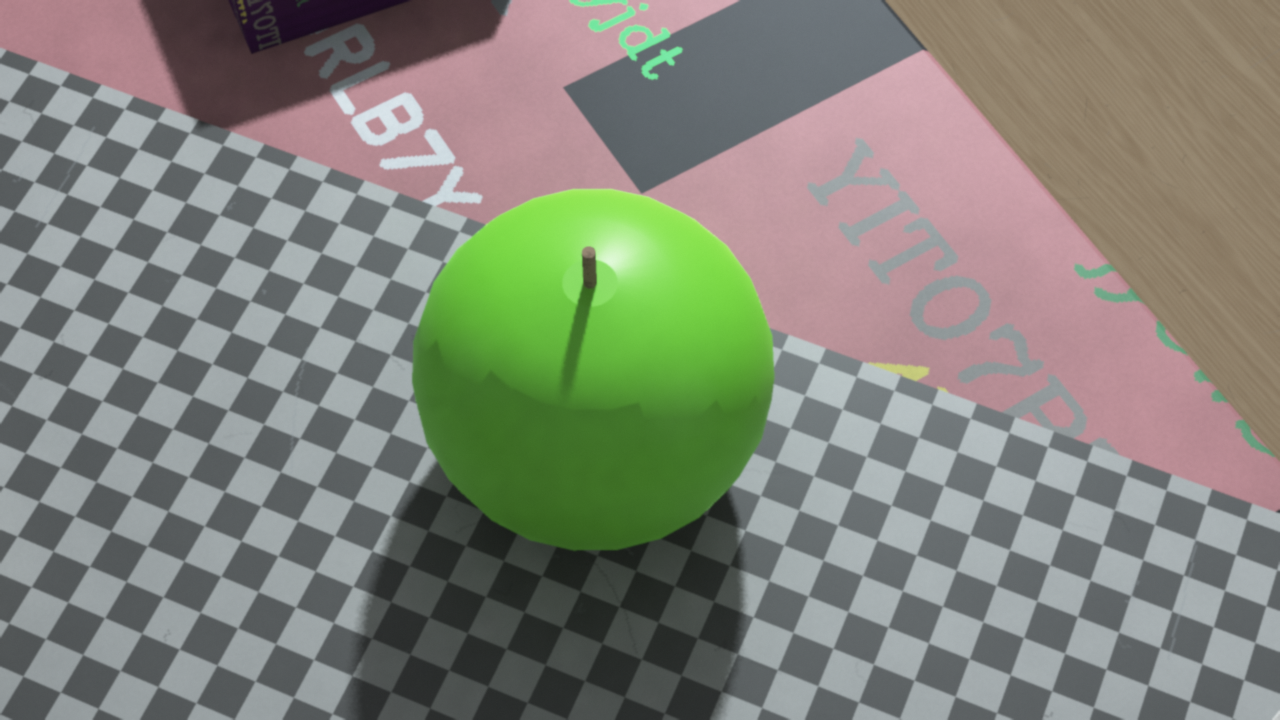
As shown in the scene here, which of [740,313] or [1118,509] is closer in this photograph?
[740,313]

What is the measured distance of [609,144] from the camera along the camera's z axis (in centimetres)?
46.0

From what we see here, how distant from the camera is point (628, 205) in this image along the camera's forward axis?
0.380 meters

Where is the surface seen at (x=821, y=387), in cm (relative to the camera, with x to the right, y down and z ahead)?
(3.8, 0.6, 42.7)

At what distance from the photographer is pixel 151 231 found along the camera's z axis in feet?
1.464

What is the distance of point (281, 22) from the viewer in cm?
46.6

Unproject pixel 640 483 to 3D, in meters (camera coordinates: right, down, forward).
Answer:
(0.000, 0.022, 0.367)

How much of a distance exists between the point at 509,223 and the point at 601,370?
0.123 ft

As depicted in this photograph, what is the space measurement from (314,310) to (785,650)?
0.405 feet

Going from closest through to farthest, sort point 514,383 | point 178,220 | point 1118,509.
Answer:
point 514,383 → point 1118,509 → point 178,220

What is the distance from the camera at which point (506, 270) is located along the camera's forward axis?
0.370m

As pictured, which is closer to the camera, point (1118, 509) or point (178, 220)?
point (1118, 509)

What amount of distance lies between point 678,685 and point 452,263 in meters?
0.092

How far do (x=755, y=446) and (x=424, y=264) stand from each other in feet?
0.309

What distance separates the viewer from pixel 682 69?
0.470 m

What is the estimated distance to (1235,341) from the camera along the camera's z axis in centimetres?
115.1

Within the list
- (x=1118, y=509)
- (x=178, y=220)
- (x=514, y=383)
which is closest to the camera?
(x=514, y=383)

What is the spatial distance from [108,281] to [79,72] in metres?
0.059

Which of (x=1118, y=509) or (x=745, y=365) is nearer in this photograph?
(x=745, y=365)

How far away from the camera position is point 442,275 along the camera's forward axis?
1.261 ft

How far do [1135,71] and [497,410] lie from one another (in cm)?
95.4

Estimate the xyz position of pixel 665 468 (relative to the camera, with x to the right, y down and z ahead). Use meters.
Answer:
(0.005, 0.019, 0.367)

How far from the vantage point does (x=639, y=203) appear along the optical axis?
1.254ft
